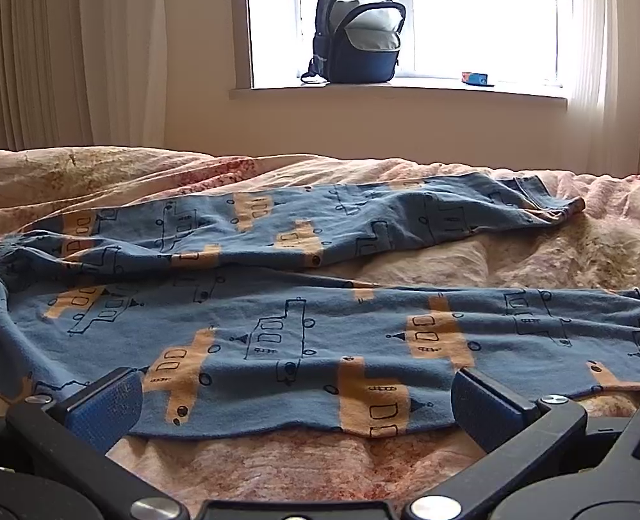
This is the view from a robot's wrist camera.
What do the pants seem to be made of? They seem to be made of soft, stretchy fabric, perhaps cotton.
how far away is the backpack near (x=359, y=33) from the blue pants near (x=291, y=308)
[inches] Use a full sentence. A string stretched from the blue pants near (x=291, y=308) to the backpack near (x=359, y=33) would measure 64.3 inches.
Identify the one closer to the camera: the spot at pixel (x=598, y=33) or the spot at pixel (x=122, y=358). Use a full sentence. Of the spot at pixel (x=598, y=33) and the spot at pixel (x=122, y=358), the one in front from the camera's view is the spot at pixel (x=122, y=358).
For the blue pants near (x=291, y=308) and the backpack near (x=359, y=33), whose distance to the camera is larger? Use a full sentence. Comparing how far the blue pants near (x=291, y=308) and the backpack near (x=359, y=33) are from the camera, the farther is the backpack.
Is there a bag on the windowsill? Yes, there is.
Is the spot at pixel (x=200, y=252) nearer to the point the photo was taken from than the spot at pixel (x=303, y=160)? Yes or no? yes
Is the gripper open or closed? It is open.
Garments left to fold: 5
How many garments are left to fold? 5 garments
